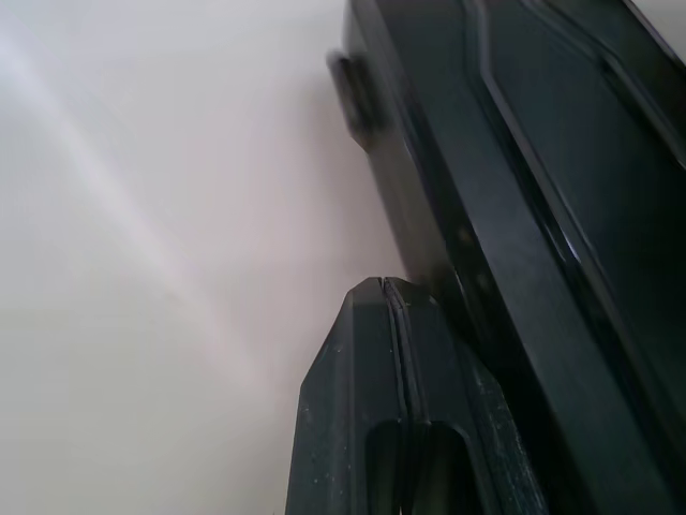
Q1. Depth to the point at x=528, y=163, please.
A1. That's 8.0 centimeters.

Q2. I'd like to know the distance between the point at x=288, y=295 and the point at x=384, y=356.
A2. approx 4.2 centimeters

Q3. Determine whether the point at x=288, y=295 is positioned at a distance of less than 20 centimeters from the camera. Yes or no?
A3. yes

